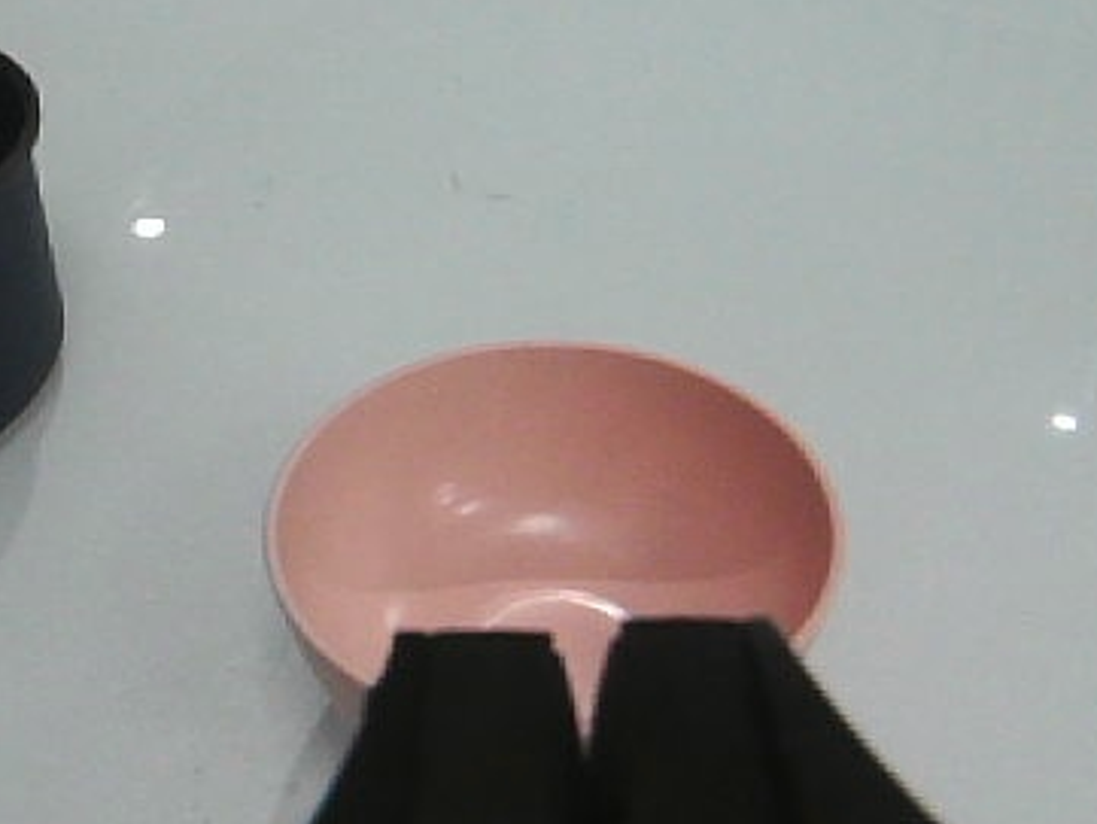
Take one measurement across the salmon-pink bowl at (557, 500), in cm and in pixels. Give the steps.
Physical size ≈ 13.2 cm
Opposite edges: (279, 489), (832, 568)
Size in the image = √((832 - 279)² + (568 - 489)²) = 559 px
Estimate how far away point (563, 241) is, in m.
0.555
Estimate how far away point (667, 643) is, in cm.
10.9
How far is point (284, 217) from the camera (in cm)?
56.7
